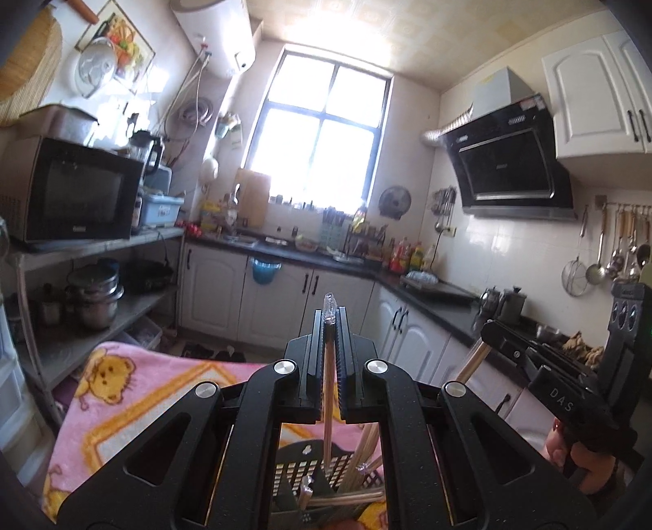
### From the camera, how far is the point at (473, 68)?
The depth is 144 cm.

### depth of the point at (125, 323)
That's 78 cm.

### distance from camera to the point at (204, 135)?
It's about 153 cm away.

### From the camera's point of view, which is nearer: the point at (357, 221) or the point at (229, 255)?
Closer: the point at (229, 255)

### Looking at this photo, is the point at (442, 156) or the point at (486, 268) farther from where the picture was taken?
Looks like the point at (442, 156).

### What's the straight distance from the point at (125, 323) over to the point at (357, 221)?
Somewhere around 177 cm.

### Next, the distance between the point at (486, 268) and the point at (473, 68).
Around 178 cm.

